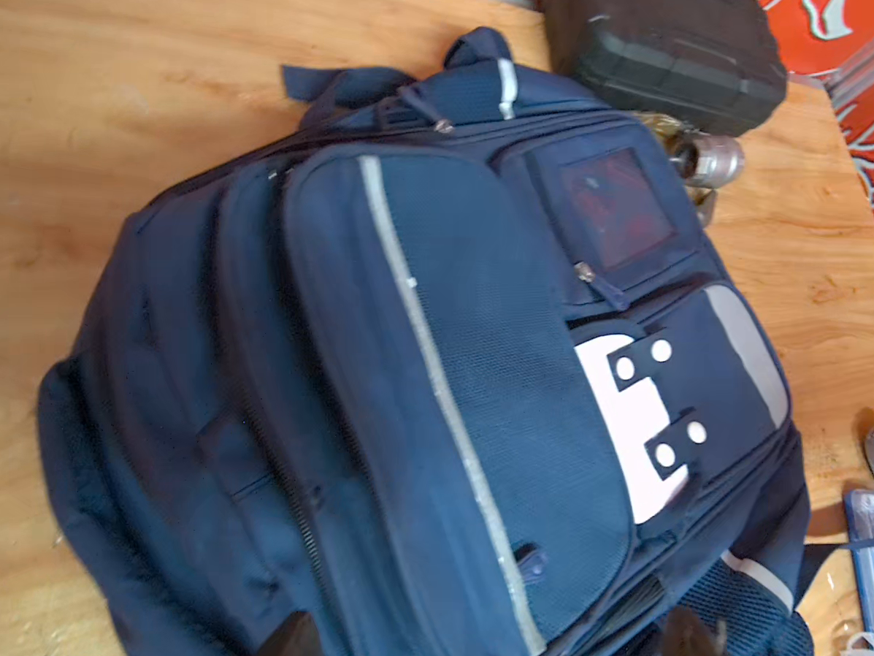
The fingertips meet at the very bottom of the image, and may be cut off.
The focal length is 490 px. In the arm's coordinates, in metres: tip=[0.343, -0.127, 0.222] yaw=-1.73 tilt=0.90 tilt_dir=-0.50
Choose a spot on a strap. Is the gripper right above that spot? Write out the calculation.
Strap: pixel (356, 86)
Going straight down, the gripper lands at: (367, 598)
Error right in the image ≈ -0.020 m
Error up in the image ≈ 0.297 m
Image right, in the arm's axes = (cos(yaw), sin(yaw)) = (cos(-1.73), sin(-1.73)) = (-0.159, -0.987)
Image up, in the arm's axes = (-sin(yaw), cos(yaw)) = (0.987, -0.159)
Move = error right · image right + error up · image up = -0.020 · (-0.159, -0.987) + 0.297 · (0.987, -0.159) = (0.296, -0.027) m
New position = tip + move = (0.343, -0.127) + (0.296, -0.027) = (0.639, -0.154) m
Distance to move = √(0.296² + (-0.027)²) = 0.297 m
Lined up (within 0.02 m)? 0.297 ≥ 0.02, so no
